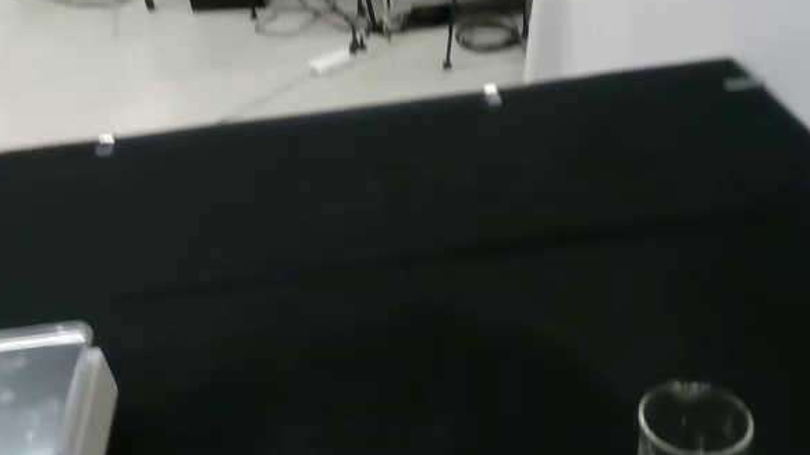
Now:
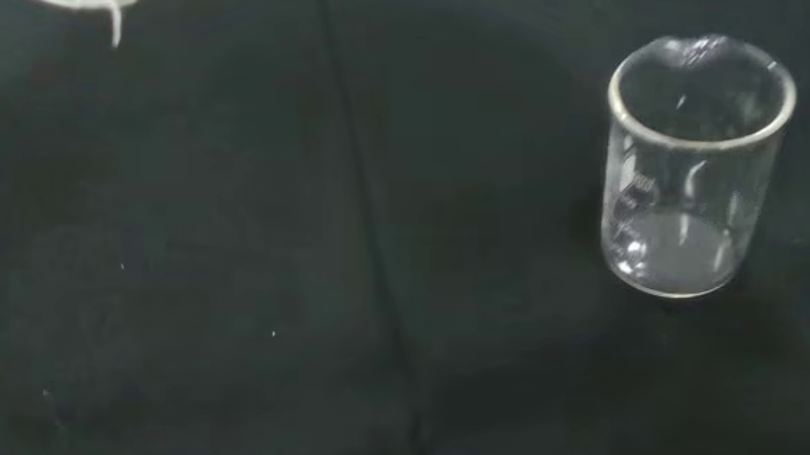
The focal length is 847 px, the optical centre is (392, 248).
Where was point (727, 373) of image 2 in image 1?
out of view
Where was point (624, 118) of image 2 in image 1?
[646, 431]
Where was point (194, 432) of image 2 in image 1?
out of view
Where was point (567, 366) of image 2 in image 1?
out of view
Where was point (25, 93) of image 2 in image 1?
[217, 374]
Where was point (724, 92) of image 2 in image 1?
[711, 418]
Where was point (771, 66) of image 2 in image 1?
[740, 405]
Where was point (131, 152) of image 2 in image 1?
[295, 423]
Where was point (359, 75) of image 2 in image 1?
[455, 377]
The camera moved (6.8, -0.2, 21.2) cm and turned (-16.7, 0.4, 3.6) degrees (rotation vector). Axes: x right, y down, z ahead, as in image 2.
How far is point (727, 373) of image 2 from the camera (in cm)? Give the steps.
Same point in image 1: out of view, so can't triangulate
Depth: about 37.0 cm
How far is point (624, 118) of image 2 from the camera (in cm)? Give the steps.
Same point in image 1: (646, 431)
Lens distortion: small
With the camera's turn undone = (646, 431) rotated by (16.7, -0.4, -3.6) degrees = (638, 165)
Parallax in y = 165 - 118 = 47 px
Pixels from centre = 165 - 248 = -83 px
Depth = (focal length * move down - pixels from centre * move ahead) / parallax = (847 * (-0.2) - (-83) * 21.2) / 47 = (-169.4 - (-1759.6)) / 47 = 1590.2 / 47 = 33.8 cm
